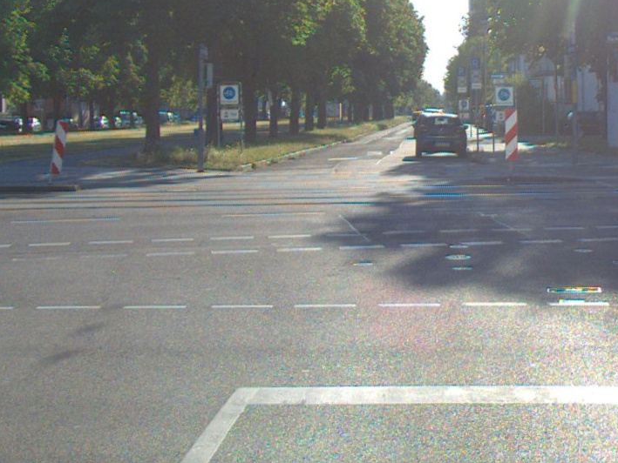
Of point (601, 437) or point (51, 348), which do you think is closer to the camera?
point (601, 437)

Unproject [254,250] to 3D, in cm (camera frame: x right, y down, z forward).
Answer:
(-59, 19, 1584)

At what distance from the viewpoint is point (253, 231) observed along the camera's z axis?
17.9 m

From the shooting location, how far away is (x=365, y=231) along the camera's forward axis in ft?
57.8

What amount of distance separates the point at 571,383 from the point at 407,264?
6260mm

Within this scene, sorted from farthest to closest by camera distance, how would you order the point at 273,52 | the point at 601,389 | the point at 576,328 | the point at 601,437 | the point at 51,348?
the point at 273,52 > the point at 576,328 > the point at 51,348 > the point at 601,389 > the point at 601,437

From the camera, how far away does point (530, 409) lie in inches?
296

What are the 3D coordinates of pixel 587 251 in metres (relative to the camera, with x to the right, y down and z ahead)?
(2.98, 0.23, 14.90)

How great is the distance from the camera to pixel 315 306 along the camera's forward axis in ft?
37.9

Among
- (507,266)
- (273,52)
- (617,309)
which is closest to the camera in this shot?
(617,309)

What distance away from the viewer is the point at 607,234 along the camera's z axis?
16.6 m

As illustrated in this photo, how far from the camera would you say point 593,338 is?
32.0 ft

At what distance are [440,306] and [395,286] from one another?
1321mm

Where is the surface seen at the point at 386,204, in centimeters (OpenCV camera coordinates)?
(116, -38, 2113)

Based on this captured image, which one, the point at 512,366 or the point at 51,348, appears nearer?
the point at 512,366

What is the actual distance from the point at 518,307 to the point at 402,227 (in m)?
6.63

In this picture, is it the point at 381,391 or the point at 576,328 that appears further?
the point at 576,328

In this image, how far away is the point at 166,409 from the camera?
7.61 metres

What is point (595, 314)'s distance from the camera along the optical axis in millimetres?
10827

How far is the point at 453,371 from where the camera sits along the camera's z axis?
338 inches

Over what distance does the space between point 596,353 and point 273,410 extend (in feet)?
8.46

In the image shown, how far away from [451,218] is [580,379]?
33.9 feet

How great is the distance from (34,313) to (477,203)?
1068 centimetres
